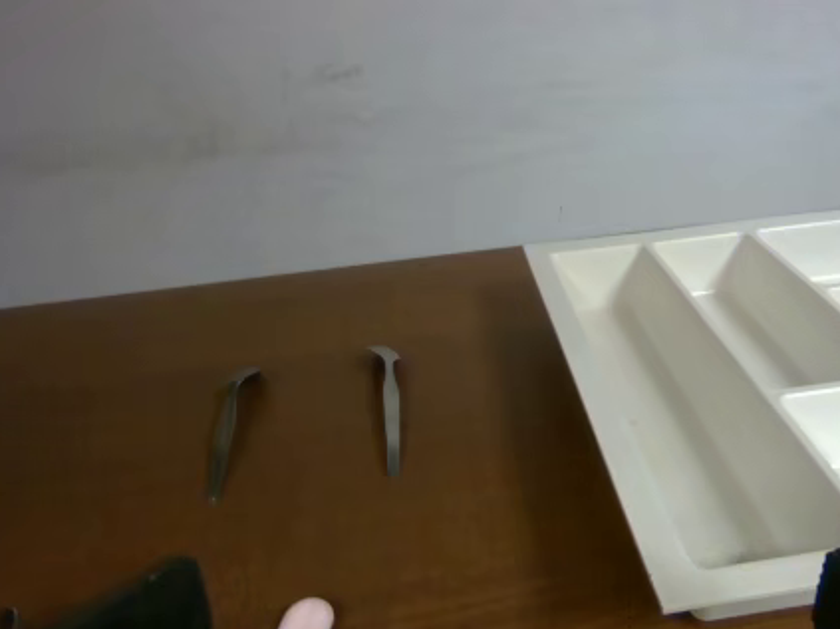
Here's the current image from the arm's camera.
- Up/down to aim the gripper at the pink handle (camera frame): down
- Euclidean distance to the tray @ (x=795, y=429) from fingertips: 246 mm
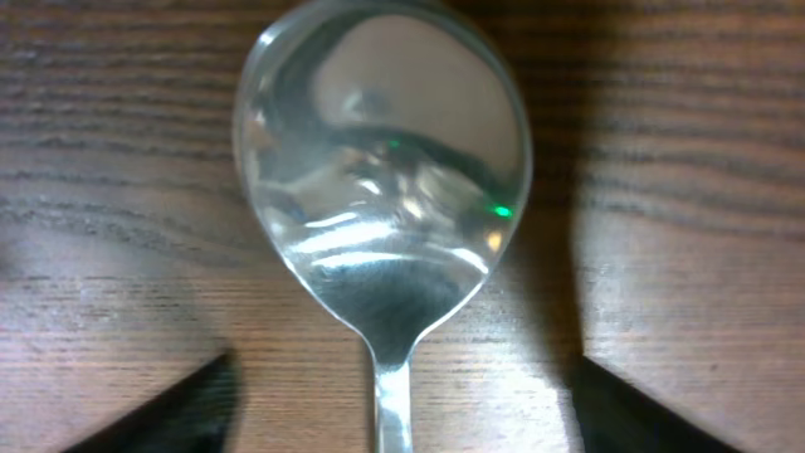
- Up/down to aim the gripper at the spoon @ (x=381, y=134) (camera frame): up
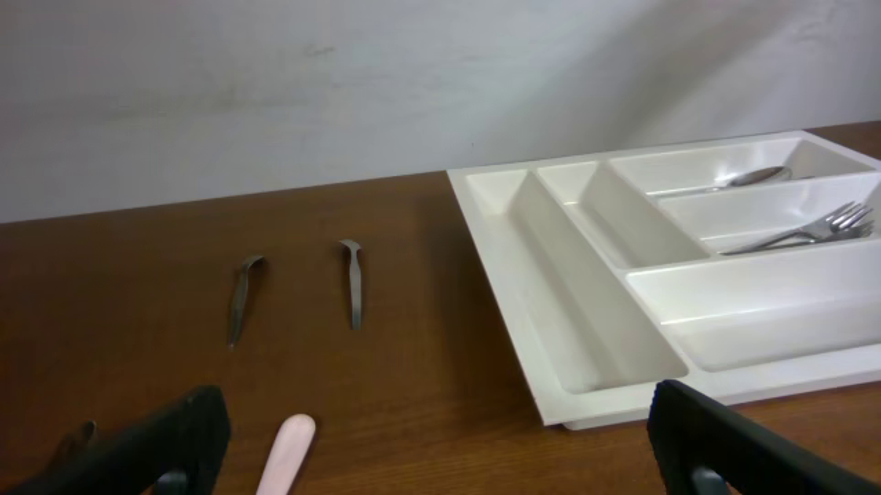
- Up/down to aim the gripper at the pink handle (camera frame): down
